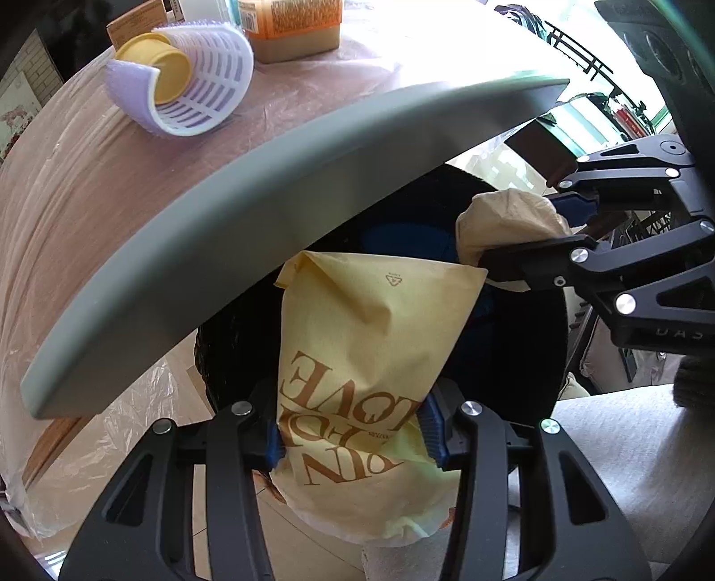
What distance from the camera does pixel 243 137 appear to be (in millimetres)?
66

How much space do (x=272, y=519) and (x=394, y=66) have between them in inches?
29.54

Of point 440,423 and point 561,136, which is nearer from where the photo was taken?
point 440,423

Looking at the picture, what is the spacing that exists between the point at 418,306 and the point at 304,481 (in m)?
0.07

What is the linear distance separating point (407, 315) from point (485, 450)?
45mm

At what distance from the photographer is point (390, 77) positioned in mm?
76

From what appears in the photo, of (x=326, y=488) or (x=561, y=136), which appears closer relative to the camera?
(x=326, y=488)

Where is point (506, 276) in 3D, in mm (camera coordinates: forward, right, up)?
(109, 68, 7)

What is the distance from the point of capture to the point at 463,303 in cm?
8.9

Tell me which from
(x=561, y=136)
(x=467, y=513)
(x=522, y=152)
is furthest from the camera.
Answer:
(x=522, y=152)

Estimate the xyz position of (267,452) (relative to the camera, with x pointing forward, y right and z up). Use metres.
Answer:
(0.061, -0.023, -0.042)

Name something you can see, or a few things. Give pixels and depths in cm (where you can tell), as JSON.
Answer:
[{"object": "yellow roll", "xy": [172, 77]}, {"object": "black trash bin", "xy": [527, 357], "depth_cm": 16.0}, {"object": "wad", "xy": [505, 223], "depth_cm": 10.0}, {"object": "yellow paper bag", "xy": [371, 339], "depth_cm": 7.9}]

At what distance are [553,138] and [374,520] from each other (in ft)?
2.26

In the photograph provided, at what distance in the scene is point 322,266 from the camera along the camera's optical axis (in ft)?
0.27

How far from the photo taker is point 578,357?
60.9 centimetres

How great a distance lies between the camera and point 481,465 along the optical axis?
0.05m

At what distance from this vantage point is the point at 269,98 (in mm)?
70

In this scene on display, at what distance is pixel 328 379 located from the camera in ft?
0.25
